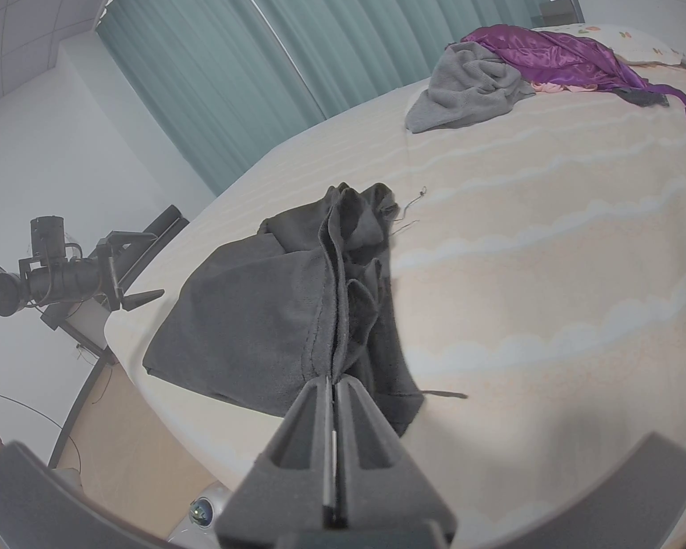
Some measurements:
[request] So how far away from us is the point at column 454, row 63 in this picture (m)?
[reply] The estimated depth of the point at column 454, row 63 from the camera is 0.255 m.
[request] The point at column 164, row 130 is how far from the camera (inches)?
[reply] The range from the camera to the point at column 164, row 130 is 68.9 in.
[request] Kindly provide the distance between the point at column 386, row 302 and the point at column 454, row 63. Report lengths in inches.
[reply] The segment joining the point at column 386, row 302 and the point at column 454, row 63 has a length of 15.2 in.
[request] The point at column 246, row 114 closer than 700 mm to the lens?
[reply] No.
